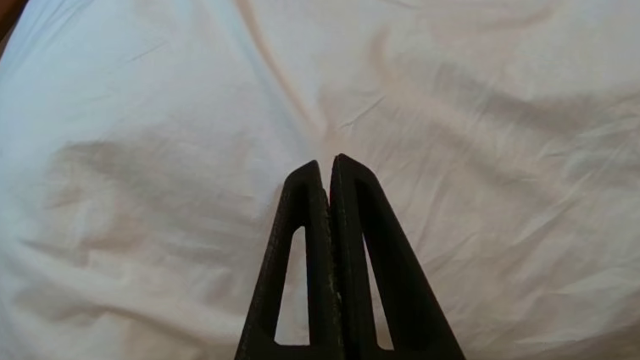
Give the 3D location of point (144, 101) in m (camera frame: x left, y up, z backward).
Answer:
(0.115, 0.051, -0.358)

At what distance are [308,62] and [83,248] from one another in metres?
0.192

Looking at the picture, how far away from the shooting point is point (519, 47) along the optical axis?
1.245 ft

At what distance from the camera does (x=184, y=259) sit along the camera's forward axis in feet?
1.199

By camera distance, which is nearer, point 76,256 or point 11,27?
point 76,256

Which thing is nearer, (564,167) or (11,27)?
(564,167)

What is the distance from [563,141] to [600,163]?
2.7 centimetres

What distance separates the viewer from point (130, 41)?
38.6 cm

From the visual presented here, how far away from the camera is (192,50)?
37.0 centimetres

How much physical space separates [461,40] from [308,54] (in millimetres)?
102

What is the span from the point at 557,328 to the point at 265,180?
208mm

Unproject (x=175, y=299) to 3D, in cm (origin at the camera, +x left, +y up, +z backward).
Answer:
(9.6, -8.0, -36.0)

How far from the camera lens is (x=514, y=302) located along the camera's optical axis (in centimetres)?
35.7

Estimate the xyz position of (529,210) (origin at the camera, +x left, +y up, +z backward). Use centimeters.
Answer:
(-13.3, -2.0, -36.1)

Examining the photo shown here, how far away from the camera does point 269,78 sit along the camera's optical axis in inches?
13.82

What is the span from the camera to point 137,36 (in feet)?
1.268

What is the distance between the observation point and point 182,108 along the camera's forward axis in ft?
1.155

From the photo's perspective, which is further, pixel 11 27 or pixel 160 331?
pixel 11 27

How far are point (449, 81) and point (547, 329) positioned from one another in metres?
0.170

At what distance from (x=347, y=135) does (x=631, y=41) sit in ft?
0.649

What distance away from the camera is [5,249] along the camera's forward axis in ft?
1.176
